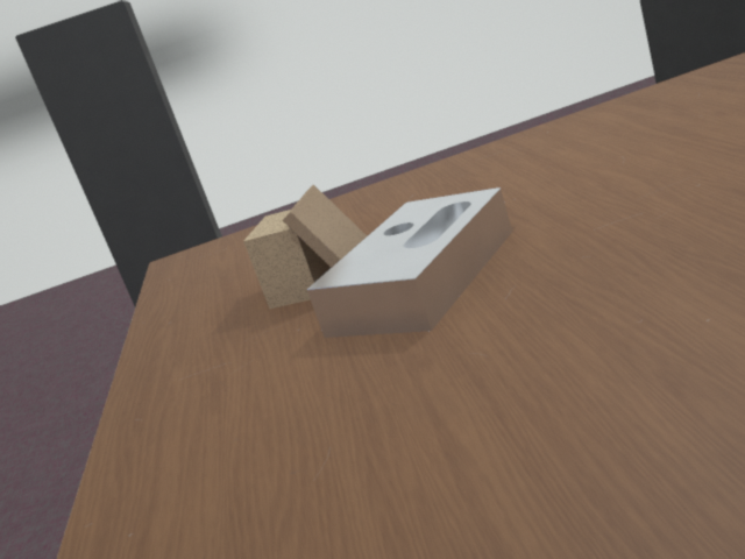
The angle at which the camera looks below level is 19°.
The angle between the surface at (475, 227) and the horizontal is 90°.
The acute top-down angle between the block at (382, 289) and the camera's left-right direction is 62°.
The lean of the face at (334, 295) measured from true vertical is 0°.
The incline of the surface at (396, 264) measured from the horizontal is 0°.
